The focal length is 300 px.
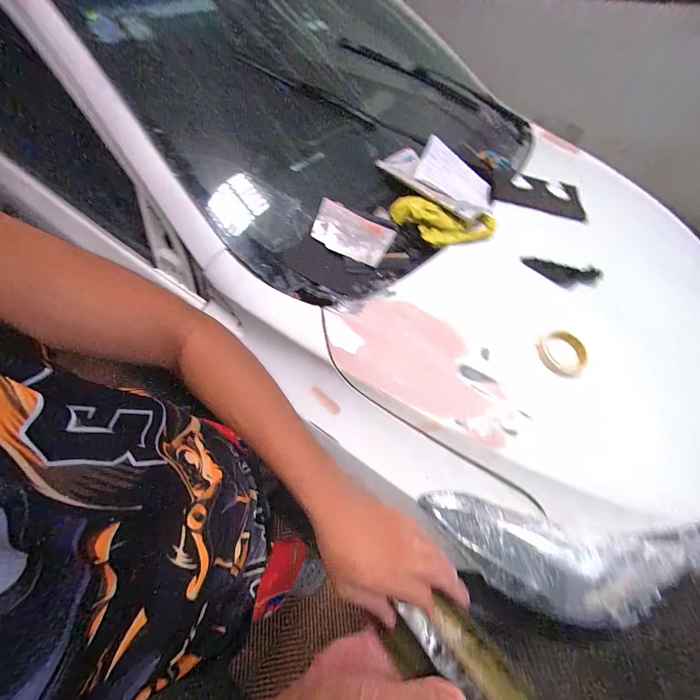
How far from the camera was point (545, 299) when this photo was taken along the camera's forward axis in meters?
0.659

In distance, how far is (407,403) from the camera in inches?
20.91

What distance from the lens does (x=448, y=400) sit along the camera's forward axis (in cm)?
53.3

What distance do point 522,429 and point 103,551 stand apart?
0.565 meters

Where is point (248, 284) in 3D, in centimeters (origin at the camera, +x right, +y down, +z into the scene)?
(-19.6, -12.7, 57.8)

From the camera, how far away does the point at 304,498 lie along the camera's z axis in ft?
0.991

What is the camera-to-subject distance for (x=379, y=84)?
107.9cm

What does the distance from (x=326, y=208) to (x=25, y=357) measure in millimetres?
575

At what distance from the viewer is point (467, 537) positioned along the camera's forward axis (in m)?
0.522

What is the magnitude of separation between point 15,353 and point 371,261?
0.567 metres

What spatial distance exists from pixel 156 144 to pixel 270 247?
29.1cm

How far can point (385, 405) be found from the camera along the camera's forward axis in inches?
21.42

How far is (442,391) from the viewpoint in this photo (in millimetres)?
541

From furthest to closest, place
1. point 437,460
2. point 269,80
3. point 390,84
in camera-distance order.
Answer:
point 390,84 > point 269,80 > point 437,460

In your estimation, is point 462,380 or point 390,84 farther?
point 390,84

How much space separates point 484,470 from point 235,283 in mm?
572

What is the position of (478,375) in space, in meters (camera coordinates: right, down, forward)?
(0.239, 0.048, 0.553)

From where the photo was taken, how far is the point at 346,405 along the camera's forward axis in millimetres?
569

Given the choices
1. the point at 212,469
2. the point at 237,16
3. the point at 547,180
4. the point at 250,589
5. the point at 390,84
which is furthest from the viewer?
the point at 390,84

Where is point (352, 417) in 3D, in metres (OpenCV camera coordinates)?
(0.005, 0.129, 0.570)

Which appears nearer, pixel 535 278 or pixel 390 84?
pixel 535 278

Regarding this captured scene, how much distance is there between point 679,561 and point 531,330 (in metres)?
0.479

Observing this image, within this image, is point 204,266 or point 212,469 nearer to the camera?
point 212,469
